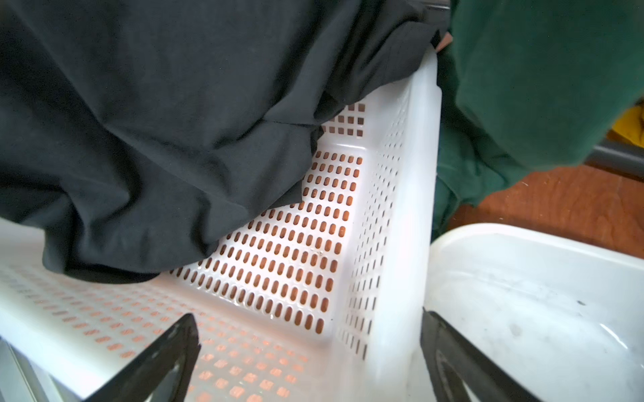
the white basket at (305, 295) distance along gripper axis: 8.7 cm
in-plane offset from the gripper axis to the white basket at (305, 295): Left: 0.6 cm, then down: 8.1 cm
